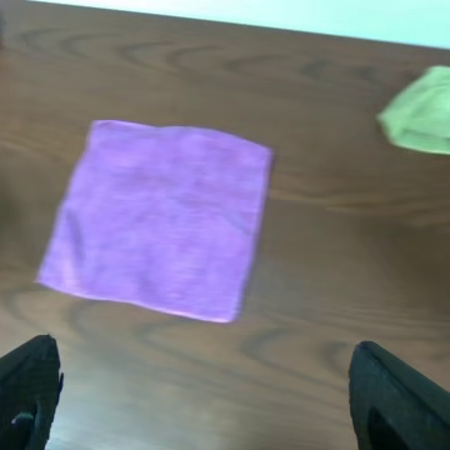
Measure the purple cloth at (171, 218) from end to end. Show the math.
True size: about 28.5 cm
Edges: (66, 197), (255, 235)
Apparent size = sqrt((255 - 66)^2 + (235 - 197)^2) = 193 px
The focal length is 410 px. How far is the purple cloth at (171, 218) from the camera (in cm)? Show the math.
Distance = focal length * true size / apparent size = 410 * 28.5 / 193 = 60.5 cm
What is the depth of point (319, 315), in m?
0.516
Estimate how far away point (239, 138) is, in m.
0.634
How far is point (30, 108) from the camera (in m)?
0.687
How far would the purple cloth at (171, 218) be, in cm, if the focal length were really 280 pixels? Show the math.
Distance = focal length * true size / apparent size = 280 * 28.5 / 193 = 41.3 cm
